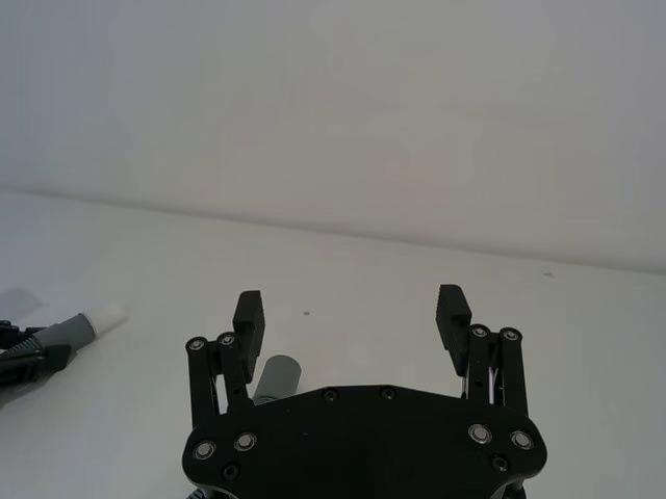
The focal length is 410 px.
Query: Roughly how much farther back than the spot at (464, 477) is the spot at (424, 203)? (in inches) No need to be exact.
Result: 14
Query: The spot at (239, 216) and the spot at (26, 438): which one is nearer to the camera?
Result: spot at (26, 438)
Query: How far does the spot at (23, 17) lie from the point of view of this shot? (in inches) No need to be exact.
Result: 18
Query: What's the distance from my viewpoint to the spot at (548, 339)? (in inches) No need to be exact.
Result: 15
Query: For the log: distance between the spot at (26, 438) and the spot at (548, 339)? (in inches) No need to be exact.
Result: 17
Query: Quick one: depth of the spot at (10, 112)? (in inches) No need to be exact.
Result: 21
